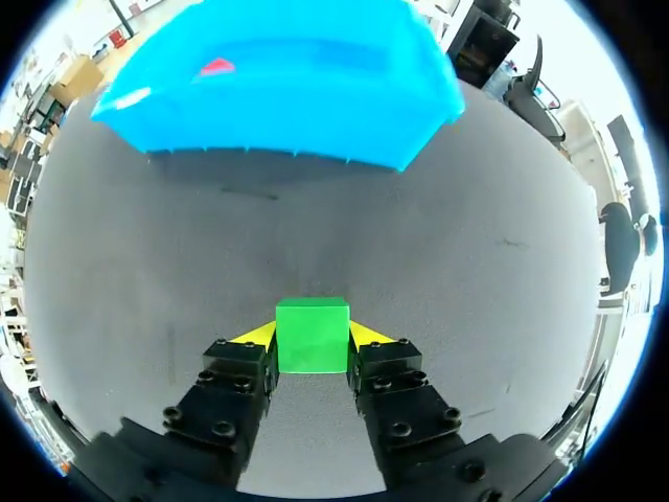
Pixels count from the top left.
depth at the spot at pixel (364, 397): 64 mm.
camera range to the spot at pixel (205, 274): 122 mm.
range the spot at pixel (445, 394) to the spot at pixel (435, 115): 175 mm.
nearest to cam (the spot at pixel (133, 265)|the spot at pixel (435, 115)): The spot at pixel (435, 115).
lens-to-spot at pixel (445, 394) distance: 114 mm.
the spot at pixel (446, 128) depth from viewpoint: 142 mm.
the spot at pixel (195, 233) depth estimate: 125 mm.
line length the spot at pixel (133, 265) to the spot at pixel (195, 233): 65 mm.
